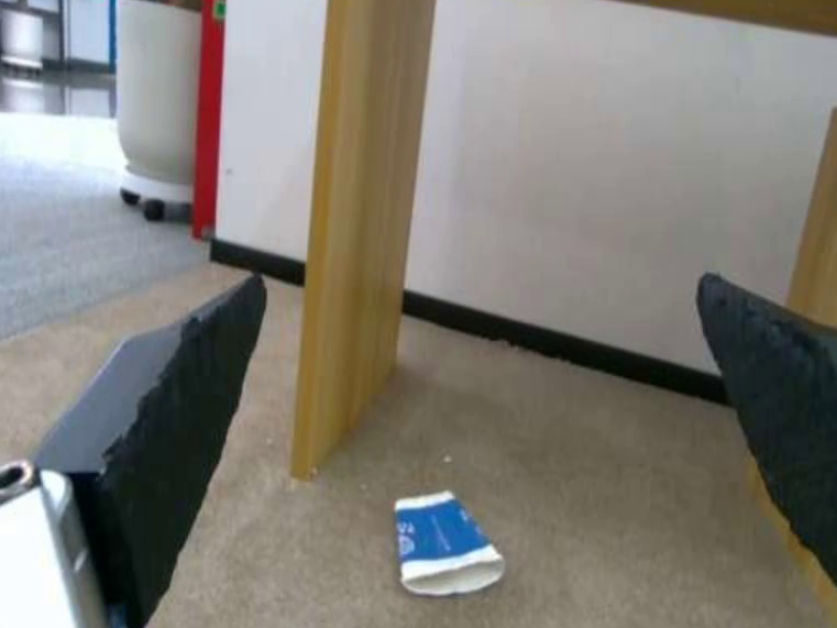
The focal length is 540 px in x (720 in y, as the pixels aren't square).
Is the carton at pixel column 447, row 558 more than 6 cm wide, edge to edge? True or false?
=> true
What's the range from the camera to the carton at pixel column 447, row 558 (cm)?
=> It's about 58.4 cm away.
